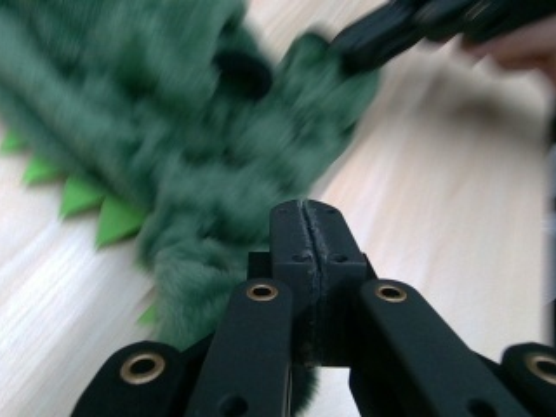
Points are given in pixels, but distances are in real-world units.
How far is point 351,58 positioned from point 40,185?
162mm

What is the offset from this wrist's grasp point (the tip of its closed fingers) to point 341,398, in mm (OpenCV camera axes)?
(18, 69, 36)

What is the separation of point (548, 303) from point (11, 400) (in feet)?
0.826

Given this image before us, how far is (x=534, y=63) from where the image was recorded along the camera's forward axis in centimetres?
22.0

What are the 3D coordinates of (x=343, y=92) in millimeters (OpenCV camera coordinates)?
(35, -63, 205)

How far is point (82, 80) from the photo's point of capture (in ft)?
0.536

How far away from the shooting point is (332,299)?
3.25 inches

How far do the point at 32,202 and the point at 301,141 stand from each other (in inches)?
4.92

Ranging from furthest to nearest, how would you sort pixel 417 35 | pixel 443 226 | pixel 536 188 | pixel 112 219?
1. pixel 536 188
2. pixel 443 226
3. pixel 417 35
4. pixel 112 219

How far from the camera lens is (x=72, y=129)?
15.2 cm

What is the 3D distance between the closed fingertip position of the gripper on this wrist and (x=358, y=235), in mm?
88

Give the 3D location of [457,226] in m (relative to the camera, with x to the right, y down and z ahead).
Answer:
(0.103, 0.010, 0.218)

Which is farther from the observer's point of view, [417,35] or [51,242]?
[417,35]

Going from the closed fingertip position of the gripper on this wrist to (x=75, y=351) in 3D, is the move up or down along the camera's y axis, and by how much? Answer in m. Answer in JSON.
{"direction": "down", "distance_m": 0.044}

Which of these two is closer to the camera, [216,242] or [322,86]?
[216,242]

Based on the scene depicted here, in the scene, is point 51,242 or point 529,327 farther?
point 529,327

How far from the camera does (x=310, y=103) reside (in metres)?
0.199

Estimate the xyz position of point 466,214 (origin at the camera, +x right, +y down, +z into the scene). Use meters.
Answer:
(0.112, 0.004, 0.226)

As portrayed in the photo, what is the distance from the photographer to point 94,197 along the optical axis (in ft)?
0.518

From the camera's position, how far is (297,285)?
0.082m

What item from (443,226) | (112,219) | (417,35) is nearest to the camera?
(112,219)

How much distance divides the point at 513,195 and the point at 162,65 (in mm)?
229

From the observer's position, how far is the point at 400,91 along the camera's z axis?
27.3cm

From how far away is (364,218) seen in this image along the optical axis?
0.201 metres

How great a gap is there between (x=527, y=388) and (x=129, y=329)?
0.126m

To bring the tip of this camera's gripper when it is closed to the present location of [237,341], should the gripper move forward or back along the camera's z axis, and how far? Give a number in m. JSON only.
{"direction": "back", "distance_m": 0.053}

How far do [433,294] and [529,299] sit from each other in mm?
62
